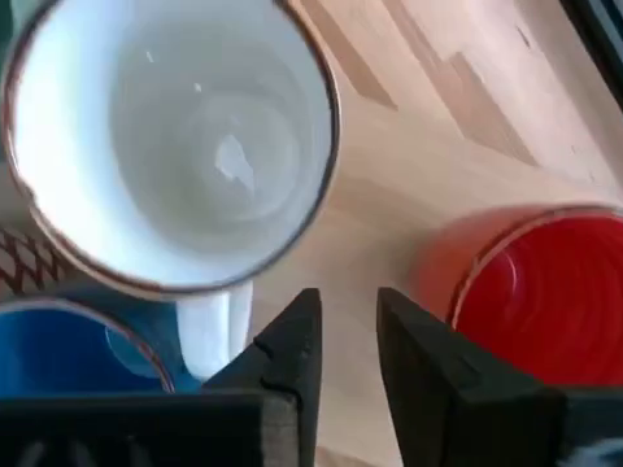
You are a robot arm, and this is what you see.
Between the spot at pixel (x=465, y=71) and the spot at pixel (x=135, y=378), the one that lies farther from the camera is the spot at pixel (x=465, y=71).
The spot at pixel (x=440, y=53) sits twenty-seven centimetres from the camera.
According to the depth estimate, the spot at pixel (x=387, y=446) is twenty-five centimetres from the camera.
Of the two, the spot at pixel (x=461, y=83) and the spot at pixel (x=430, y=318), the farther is the spot at pixel (x=461, y=83).
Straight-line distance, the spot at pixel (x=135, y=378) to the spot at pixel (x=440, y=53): twenty-seven centimetres.
